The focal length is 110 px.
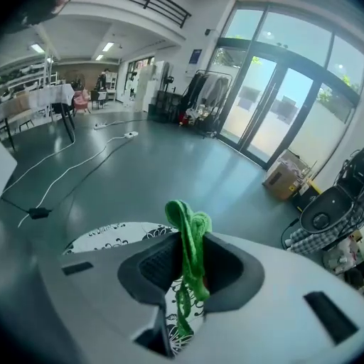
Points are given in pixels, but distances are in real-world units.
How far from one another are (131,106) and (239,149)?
4151 millimetres

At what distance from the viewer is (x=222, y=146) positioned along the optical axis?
223.3cm

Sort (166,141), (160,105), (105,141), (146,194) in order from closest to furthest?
(146,194) < (105,141) < (166,141) < (160,105)

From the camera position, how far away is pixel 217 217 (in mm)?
820

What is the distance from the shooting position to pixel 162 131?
73.37 inches

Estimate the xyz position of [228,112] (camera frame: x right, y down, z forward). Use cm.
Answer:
(104.5, -162.6, 205.7)

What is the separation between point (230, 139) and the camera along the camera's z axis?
2317 mm

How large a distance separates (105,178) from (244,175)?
1742mm

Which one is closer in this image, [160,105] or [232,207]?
[232,207]

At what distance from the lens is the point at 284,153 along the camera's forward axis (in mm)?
1358

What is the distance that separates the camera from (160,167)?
1.084 metres

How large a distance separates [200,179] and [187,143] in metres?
0.875

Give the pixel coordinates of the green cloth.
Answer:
(188, 250)

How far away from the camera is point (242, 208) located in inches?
38.00

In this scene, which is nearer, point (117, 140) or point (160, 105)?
point (117, 140)

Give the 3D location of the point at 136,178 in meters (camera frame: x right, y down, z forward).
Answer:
(-0.387, -0.027, 0.891)

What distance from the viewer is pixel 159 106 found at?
8.716 feet

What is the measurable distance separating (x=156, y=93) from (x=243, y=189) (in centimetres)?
330.1
